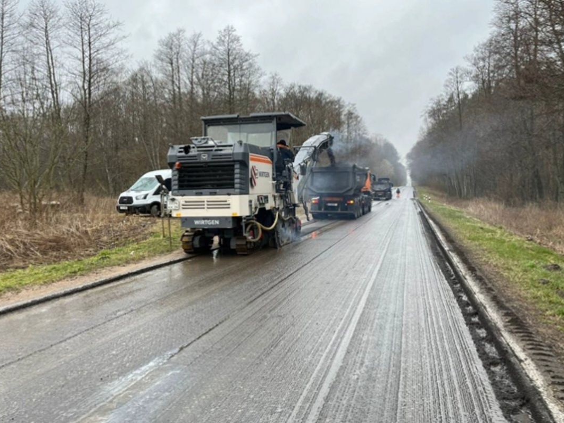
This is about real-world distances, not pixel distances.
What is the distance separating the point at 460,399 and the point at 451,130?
44.7 meters

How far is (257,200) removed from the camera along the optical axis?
35.2 ft

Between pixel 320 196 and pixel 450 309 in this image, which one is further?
pixel 320 196

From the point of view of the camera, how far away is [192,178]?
412 inches

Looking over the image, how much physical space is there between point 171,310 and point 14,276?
413 centimetres

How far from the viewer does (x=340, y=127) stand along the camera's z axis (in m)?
41.1

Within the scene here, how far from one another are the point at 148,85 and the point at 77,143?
24.4 meters

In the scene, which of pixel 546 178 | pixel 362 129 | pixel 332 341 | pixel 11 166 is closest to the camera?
pixel 332 341

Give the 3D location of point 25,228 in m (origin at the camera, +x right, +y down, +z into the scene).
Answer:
(-6.56, 0.42, 11.36)

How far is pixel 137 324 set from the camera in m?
5.28

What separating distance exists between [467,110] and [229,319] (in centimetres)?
4097

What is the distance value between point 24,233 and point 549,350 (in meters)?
11.0

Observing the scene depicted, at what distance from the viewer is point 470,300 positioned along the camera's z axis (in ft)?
20.5

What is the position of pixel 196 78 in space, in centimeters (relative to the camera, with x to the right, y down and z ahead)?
(-681, -1059, 3504)

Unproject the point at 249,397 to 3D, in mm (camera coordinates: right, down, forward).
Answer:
(-254, 1446, 3413)

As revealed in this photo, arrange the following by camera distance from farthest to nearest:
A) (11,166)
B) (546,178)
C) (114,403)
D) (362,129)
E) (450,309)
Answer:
(362,129) > (546,178) > (11,166) > (450,309) > (114,403)

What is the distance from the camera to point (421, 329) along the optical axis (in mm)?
4974

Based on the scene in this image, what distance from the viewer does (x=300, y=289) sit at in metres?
6.97

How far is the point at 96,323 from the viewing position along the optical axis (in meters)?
5.35

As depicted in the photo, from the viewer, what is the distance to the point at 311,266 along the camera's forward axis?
894 centimetres

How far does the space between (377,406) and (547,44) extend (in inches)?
626

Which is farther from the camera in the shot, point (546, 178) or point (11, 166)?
point (546, 178)
